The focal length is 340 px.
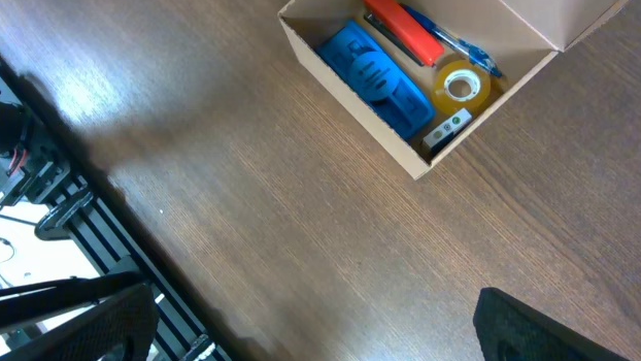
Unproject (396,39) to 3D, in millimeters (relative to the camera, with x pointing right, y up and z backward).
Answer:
(81, 151, -358)

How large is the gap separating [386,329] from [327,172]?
0.586 feet

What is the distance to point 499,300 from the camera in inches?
3.31

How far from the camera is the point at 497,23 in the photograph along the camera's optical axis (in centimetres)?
28.8

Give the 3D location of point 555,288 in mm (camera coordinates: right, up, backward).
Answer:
(234, -107, -332)

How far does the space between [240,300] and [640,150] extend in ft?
1.459

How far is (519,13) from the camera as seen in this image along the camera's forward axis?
0.266 metres

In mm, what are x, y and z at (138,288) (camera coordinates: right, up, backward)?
(-48, -28, -86)

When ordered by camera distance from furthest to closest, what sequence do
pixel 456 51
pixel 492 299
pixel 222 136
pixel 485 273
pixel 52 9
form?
pixel 52 9
pixel 222 136
pixel 456 51
pixel 485 273
pixel 492 299

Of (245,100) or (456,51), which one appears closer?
(456,51)

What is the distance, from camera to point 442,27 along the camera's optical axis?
0.355m

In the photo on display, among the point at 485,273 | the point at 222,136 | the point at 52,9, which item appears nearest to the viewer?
the point at 485,273

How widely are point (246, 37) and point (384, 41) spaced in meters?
0.168

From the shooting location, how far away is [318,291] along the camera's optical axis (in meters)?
0.367

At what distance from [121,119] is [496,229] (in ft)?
1.524

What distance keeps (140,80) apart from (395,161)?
33.8cm

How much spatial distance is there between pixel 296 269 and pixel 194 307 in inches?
5.02

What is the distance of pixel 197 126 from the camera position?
408 mm

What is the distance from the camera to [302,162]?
1.260ft

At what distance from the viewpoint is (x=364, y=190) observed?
1.215 feet

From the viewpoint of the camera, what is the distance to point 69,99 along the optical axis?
0.441m

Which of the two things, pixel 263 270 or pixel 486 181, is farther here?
pixel 263 270

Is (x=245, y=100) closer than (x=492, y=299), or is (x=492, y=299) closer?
(x=492, y=299)
